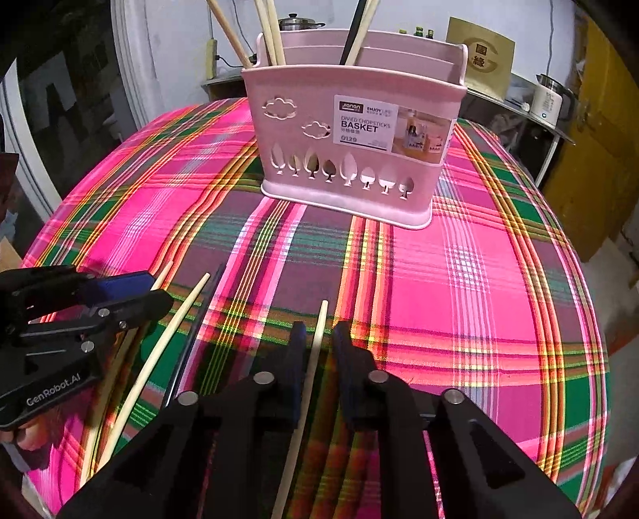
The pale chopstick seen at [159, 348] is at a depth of 11.7 cm.
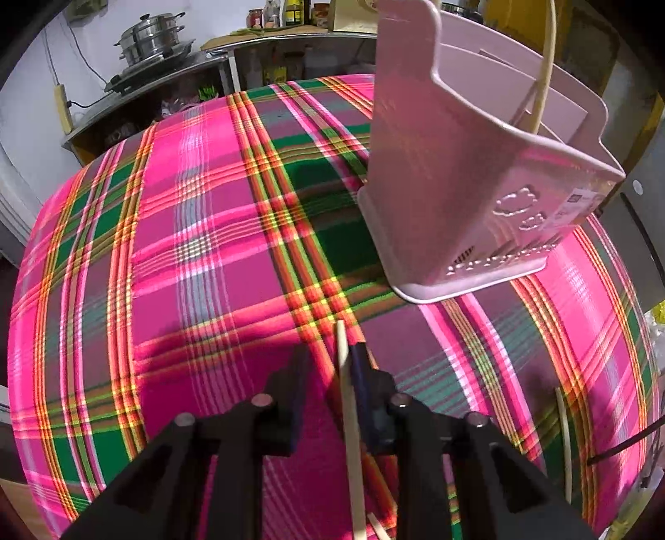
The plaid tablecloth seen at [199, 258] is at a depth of 15.2 cm.
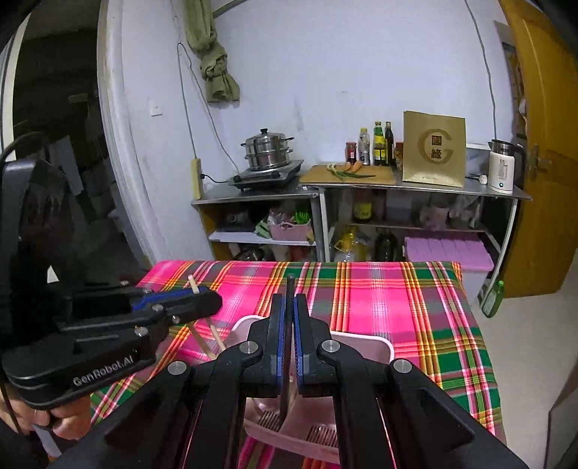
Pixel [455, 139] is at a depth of 70.6 cm.
